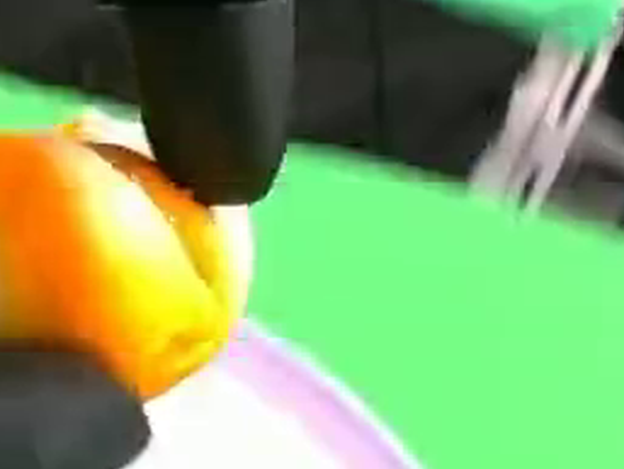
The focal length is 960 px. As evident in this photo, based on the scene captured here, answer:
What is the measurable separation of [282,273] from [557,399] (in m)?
0.11

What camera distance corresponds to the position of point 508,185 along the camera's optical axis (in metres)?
1.07

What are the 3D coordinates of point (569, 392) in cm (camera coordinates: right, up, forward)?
(9.2, -5.6, 38.0)

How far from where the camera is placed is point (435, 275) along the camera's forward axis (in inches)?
16.86

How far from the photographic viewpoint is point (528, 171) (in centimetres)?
106.6

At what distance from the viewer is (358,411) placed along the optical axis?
0.27 meters

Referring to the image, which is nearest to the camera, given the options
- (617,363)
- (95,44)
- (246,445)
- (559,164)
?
(246,445)

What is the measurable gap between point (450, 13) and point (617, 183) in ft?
5.98

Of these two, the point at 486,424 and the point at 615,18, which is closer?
the point at 486,424

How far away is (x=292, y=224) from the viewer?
0.43 meters

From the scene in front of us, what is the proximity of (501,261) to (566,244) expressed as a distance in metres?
0.06

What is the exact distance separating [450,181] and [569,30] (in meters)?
0.20

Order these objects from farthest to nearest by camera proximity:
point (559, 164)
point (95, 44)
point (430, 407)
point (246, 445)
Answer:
1. point (559, 164)
2. point (95, 44)
3. point (430, 407)
4. point (246, 445)

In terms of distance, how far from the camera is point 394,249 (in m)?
0.44

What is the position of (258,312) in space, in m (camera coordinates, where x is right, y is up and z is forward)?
(-0.020, -0.027, 0.349)

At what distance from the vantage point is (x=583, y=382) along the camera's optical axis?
0.39 m

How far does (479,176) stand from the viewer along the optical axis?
106.3 centimetres

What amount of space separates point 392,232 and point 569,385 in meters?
0.11

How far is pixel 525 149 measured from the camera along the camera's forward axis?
1.05m

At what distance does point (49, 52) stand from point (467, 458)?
68.7cm

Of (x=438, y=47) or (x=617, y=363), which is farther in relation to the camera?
(x=438, y=47)

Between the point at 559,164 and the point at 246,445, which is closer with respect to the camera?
the point at 246,445

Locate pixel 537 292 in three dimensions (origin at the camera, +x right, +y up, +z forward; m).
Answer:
(0.097, -0.024, 0.450)
